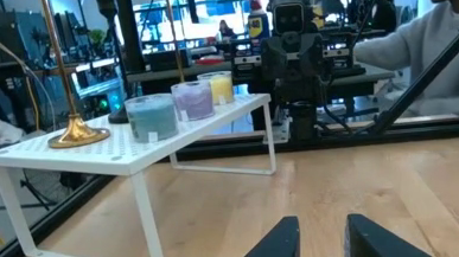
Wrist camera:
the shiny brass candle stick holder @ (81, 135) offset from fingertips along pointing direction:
31.8 cm
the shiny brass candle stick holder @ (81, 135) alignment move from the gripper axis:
left 24.0 cm / down 6.5 cm
